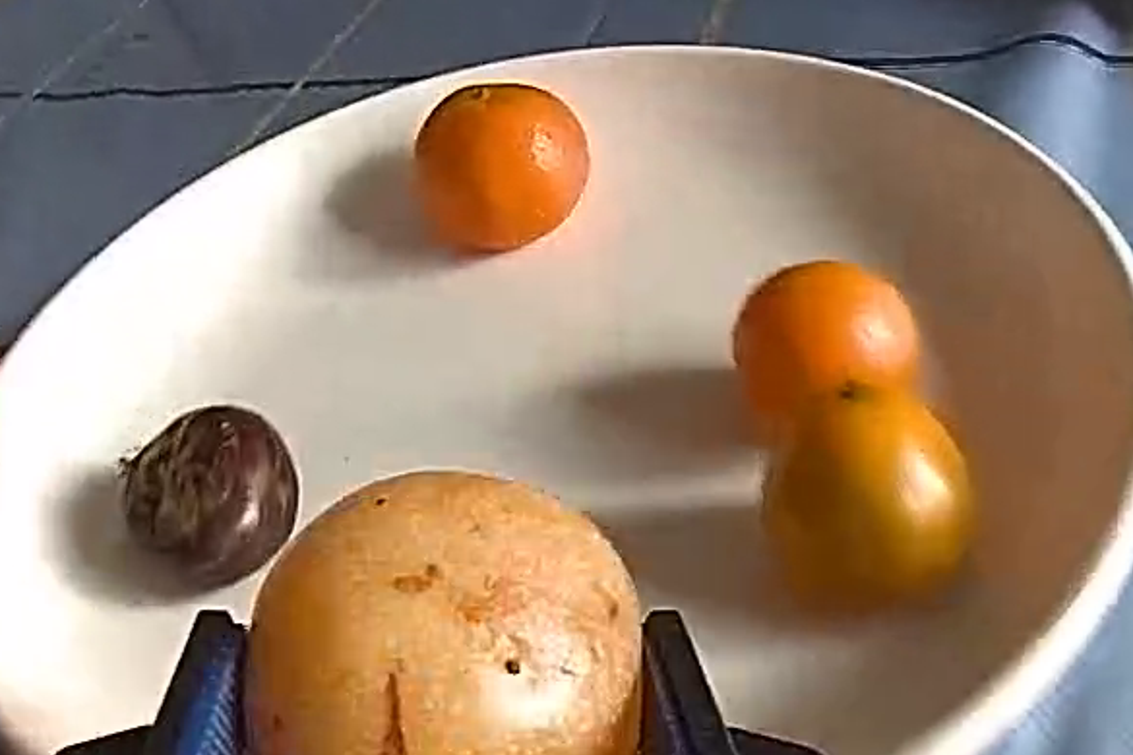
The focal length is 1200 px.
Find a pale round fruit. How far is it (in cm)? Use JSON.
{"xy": [440, 680], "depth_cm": 10.4}
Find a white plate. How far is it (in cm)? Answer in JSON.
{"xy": [291, 287], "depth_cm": 32.7}
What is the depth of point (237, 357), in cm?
31.1
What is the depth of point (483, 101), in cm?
30.5
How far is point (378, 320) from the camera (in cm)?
31.2
